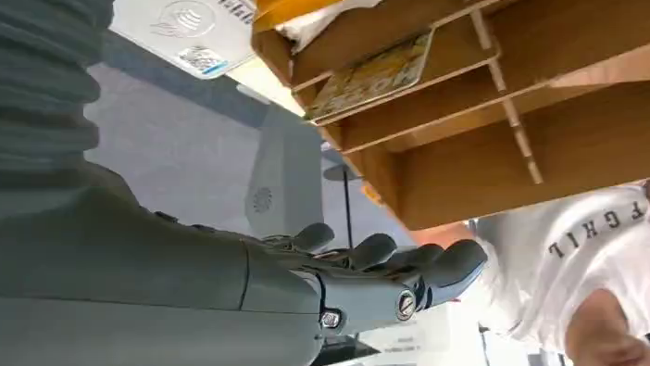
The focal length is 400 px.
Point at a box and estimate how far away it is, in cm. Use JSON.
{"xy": [565, 128], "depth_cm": 25.9}
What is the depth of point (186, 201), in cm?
289.5
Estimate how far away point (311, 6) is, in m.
0.190
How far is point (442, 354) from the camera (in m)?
4.920
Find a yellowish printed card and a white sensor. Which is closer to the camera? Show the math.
Yellowish printed card: at (376, 77), depth ≈ 17.1 cm
White sensor: at (190, 14), depth ≈ 23.0 cm
Comparison: 17.1 < 23.0
Closer to the camera: yellowish printed card
